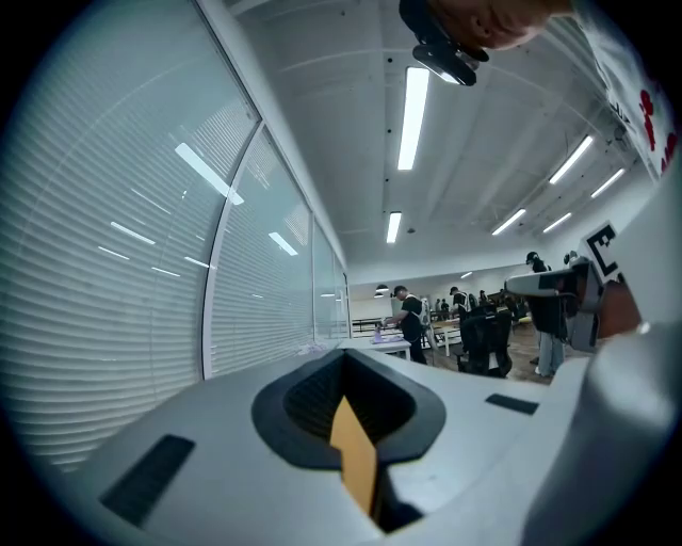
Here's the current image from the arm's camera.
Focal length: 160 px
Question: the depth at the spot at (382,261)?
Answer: In this image, the depth of the spot at (382,261) is roughly 3.97m.

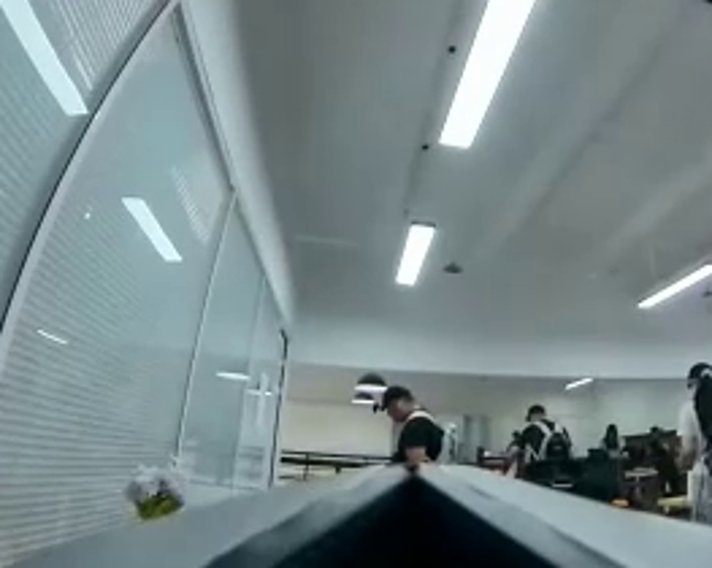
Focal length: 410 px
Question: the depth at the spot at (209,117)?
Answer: In this image, the depth of the spot at (209,117) is roughly 1.49m.

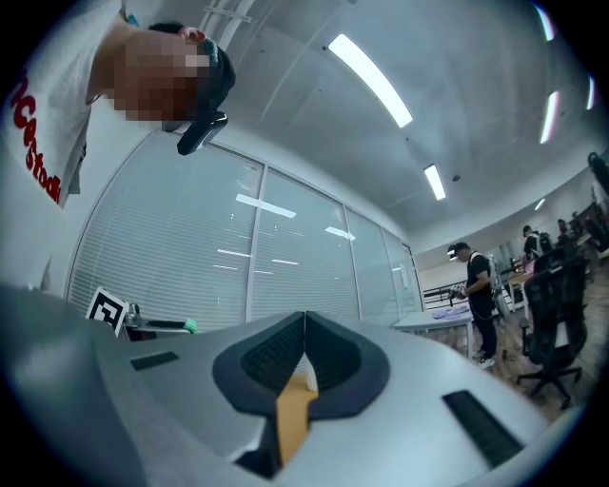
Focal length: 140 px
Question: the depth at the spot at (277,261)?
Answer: In this image, the depth of the spot at (277,261) is roughly 0.92m.

